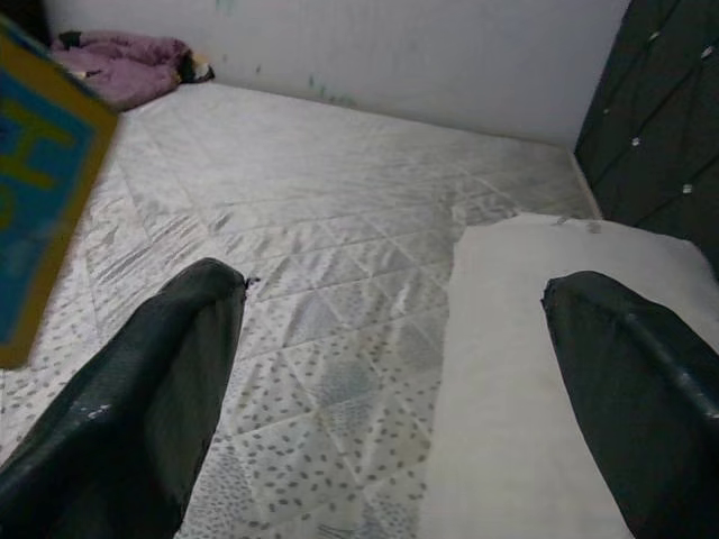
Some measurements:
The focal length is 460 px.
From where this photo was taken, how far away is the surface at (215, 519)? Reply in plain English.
About 41.2 cm.
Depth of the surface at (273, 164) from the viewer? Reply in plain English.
I'd say 106.5 cm.
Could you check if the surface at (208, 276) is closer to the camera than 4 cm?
No.
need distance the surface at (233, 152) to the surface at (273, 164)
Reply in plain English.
Roughly 11.3 cm in a straight line.
